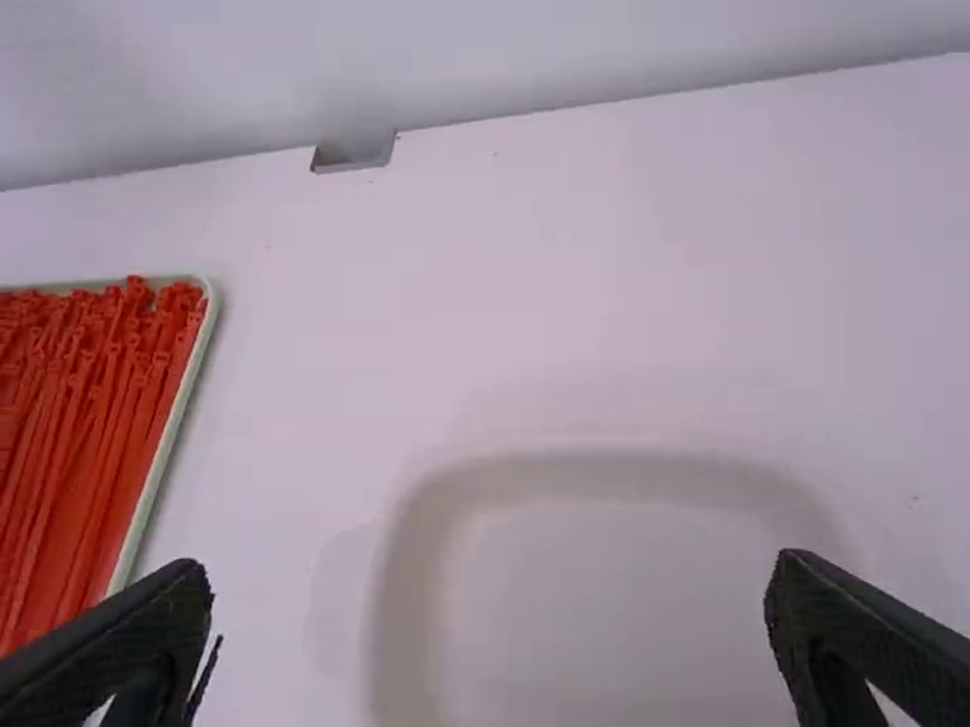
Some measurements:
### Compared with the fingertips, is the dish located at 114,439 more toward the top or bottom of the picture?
Top.

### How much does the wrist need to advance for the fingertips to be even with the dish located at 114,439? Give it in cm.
23.1 cm.

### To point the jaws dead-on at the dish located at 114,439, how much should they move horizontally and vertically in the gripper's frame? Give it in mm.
Left: 227 mm, down: 121 mm.

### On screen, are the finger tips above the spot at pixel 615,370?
No.

